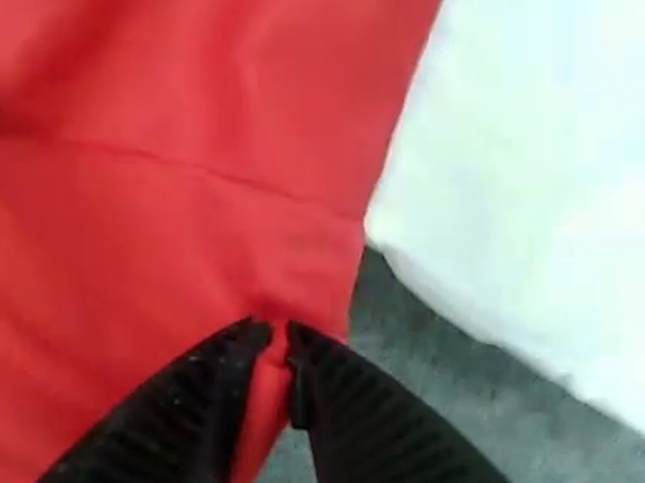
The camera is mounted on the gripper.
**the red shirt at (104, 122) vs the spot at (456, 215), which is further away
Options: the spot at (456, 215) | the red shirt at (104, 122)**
the spot at (456, 215)

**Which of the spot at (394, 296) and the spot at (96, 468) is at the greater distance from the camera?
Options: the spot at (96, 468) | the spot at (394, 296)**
the spot at (394, 296)

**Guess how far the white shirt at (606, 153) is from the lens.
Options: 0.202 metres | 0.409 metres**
0.202 metres

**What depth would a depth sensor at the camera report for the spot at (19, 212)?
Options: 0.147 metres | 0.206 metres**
0.147 metres

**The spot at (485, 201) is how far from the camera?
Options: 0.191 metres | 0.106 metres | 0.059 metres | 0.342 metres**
0.191 metres

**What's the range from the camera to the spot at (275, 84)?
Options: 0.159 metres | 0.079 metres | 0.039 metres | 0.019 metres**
0.159 metres

